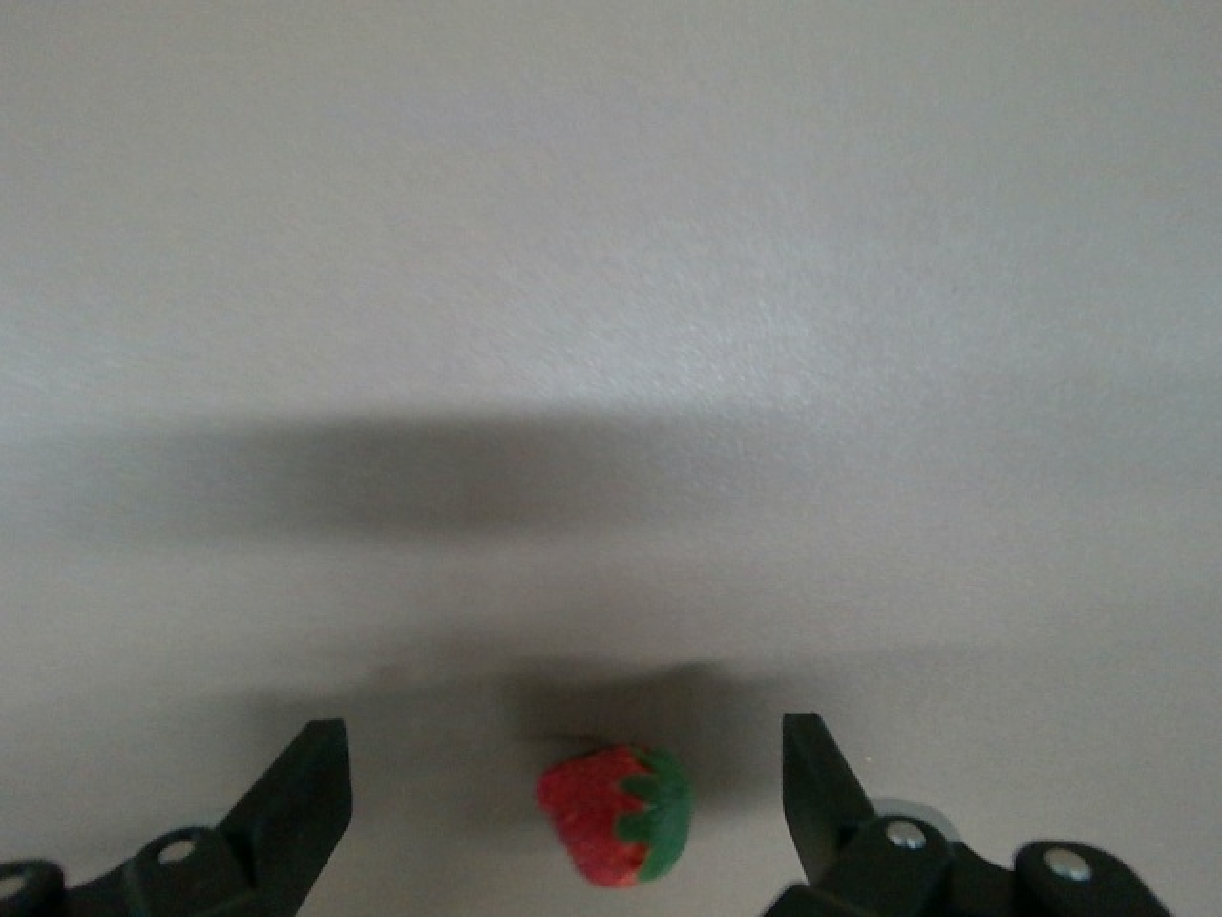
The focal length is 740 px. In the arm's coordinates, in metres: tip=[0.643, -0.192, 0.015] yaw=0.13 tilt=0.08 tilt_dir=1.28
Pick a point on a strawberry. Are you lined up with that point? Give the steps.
Strawberry: at (617, 803)
Where the gripper would land: (569, 697)
Error right in the image ≈ 0.011 m
Error up in the image ≈ -0.018 m
Image right, in the arm's axes = (cos(yaw), sin(yaw)) = (cos(0.13), sin(0.13)) = (0.992, 0.130)
Image up, in the arm's axes = (-sin(yaw), cos(yaw)) = (-0.130, 0.992)
Move = error right × image right + error up × image up = 0.011 × (0.992, 0.130) + (-0.018) × (-0.130, 0.992) = (0.013, -0.016) m
New position = tip + move = (0.643, -0.192) + (0.013, -0.016) = (0.656, -0.208) m
Length of the move = √(0.013² + (-0.016)²) = 0.021 m
Lined up (within 0.02 m)? 0.021 ≥ 0.02, so no
